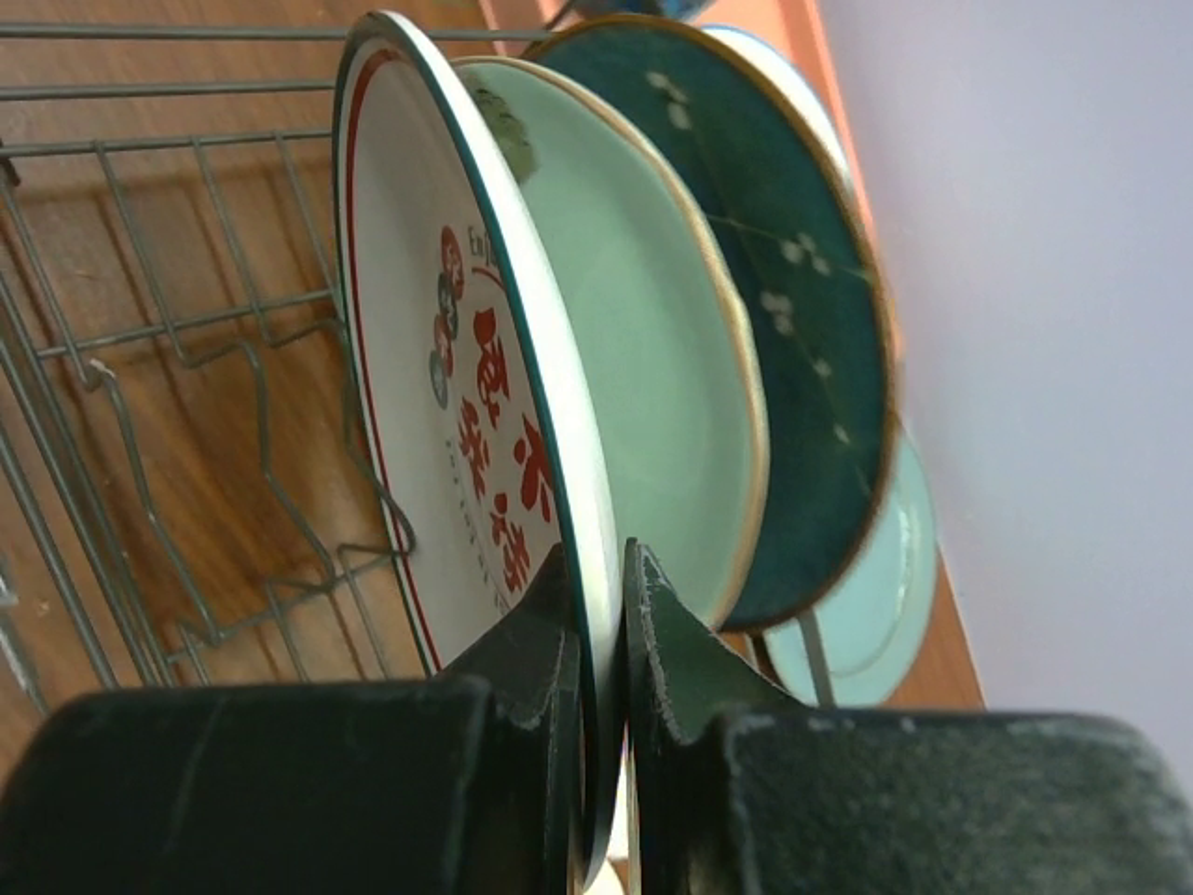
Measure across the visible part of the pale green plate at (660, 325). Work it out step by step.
Physical size ≈ 13.8 cm
Edge pixels: (561, 76), (739, 591)
Apparent size = √((739 - 561)² + (591 - 76)²) = 545 px
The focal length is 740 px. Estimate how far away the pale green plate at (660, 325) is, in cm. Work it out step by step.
Depth = focal length · physical size / apparent size = 740 · 13.8 / 545 = 18.7 cm
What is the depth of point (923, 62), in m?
0.459
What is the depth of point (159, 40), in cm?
27.0
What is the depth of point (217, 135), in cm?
27.9
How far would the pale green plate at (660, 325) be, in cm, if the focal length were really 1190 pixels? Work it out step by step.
Depth = focal length · physical size / apparent size = 1190 · 13.8 / 545 = 30.1 cm
